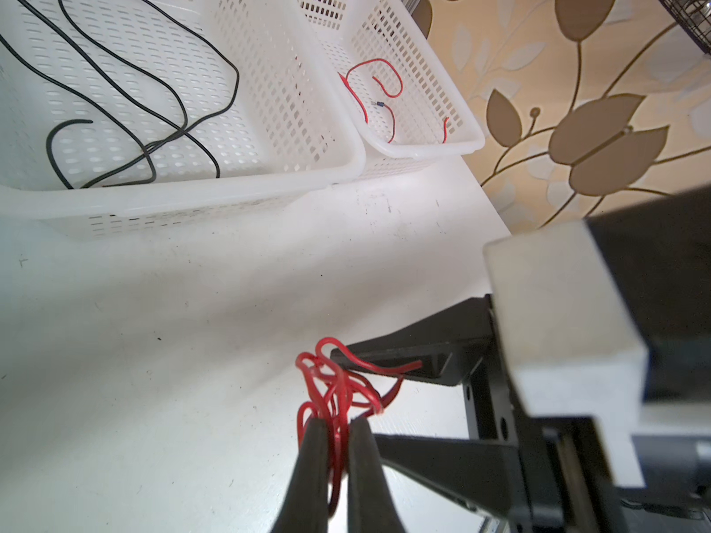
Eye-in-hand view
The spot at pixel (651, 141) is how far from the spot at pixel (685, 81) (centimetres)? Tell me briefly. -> 7.7 centimetres
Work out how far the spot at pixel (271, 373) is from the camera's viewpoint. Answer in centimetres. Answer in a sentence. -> That's 25.7 centimetres.
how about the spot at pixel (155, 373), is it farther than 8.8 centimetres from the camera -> Yes.
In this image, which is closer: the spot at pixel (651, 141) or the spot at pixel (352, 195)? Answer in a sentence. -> The spot at pixel (352, 195) is closest.
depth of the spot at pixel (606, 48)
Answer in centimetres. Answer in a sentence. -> That's 49.6 centimetres.
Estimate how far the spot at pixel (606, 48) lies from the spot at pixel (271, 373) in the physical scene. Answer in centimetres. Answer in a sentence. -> That's roughly 67.1 centimetres.
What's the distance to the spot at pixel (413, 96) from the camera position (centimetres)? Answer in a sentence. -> It's about 48.9 centimetres away.
